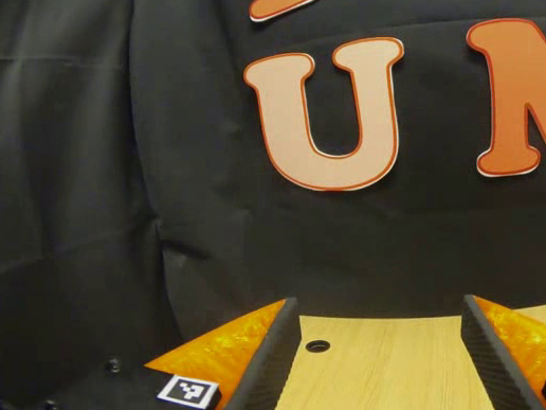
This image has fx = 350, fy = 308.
Query: Work out which of the surface at (328, 356) and the surface at (478, 182) is closer to the camera.
Result: surface at (478, 182)
Query: How far does the surface at (176, 60) sit from the surface at (248, 15)? I need it in cm. Just the number.
Result: 17.6
Query: Report the point-to-point distance between the surface at (176, 33) and the surface at (180, 33). I need it in cm. Just the number.
Result: 1.0
Query: Work out how far the surface at (301, 123) is from the camera's viewpoint. I need it in cm. Just the number.
Result: 57.9
Query: Need depth of the surface at (248, 15) from the camera. I need it in cm. Just the number.
Result: 56.9
Query: If I'm looking through this camera, how far away is the surface at (176, 60)? I need it in cm. Just the number.
Result: 61.4
